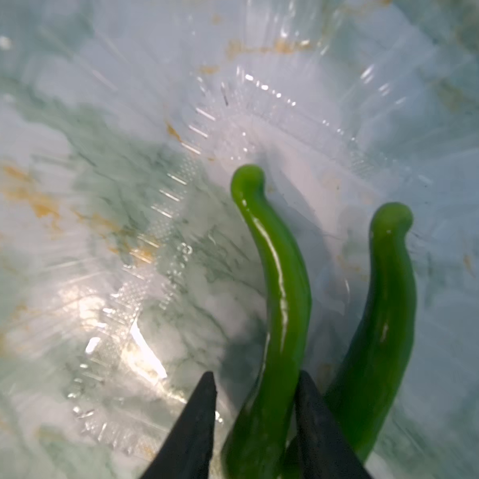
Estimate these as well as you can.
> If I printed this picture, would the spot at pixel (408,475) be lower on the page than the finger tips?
Yes
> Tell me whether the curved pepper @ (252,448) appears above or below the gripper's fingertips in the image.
Below
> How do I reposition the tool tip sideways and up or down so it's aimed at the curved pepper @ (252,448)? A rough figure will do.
Right 0.00 m, down 0.01 m
